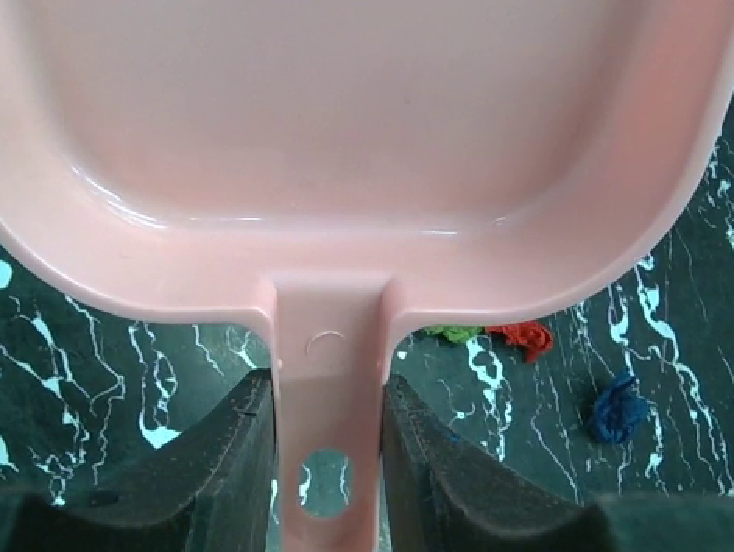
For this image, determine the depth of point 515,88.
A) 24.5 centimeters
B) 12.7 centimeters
B) 12.7 centimeters
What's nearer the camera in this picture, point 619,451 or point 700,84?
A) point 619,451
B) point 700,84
B) point 700,84
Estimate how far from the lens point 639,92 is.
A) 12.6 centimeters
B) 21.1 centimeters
A) 12.6 centimeters
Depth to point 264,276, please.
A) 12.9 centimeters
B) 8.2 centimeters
A) 12.9 centimeters
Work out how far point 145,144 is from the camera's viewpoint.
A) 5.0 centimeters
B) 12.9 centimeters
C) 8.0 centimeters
B) 12.9 centimeters
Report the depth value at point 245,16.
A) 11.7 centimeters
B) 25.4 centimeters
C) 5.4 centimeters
A) 11.7 centimeters
